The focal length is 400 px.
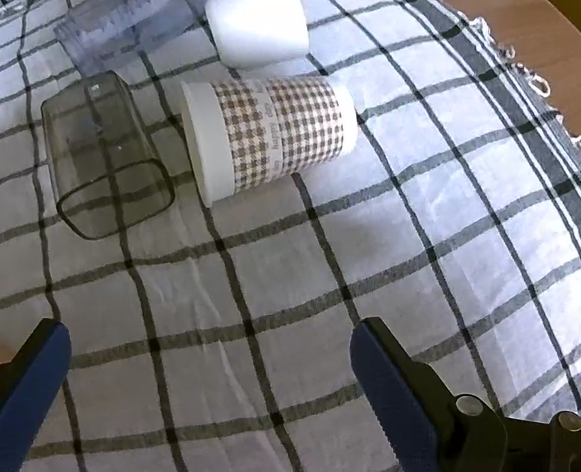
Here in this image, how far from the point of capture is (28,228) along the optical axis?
233mm

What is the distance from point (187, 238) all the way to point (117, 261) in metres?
0.046

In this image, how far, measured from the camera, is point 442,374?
20.3 centimetres

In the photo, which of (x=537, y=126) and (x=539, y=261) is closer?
(x=539, y=261)

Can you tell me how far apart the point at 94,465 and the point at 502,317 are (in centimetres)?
24.9

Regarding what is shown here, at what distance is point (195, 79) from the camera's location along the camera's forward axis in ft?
0.933

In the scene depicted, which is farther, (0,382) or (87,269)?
(87,269)

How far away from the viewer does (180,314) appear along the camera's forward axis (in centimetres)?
21.4

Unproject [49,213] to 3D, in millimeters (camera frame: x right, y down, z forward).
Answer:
(-164, -14, 238)

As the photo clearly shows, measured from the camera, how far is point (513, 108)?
275 millimetres

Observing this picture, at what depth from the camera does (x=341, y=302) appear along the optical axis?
22.0 centimetres

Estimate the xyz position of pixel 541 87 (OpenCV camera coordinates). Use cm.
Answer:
(23.0, -12.3, 28.7)

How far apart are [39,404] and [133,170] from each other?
198mm

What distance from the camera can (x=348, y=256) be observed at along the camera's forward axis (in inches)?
9.04

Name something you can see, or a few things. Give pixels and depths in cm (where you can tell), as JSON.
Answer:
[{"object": "smoky square cup", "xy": [104, 156], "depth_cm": 19.4}, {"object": "clear cup", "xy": [132, 15]}, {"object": "white cup", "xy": [255, 21], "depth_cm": 24.0}, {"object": "checked paper cup", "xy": [269, 134], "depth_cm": 19.9}]

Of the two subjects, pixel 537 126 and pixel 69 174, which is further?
pixel 537 126

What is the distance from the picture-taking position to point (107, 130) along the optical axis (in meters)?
0.204

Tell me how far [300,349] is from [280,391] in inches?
0.98
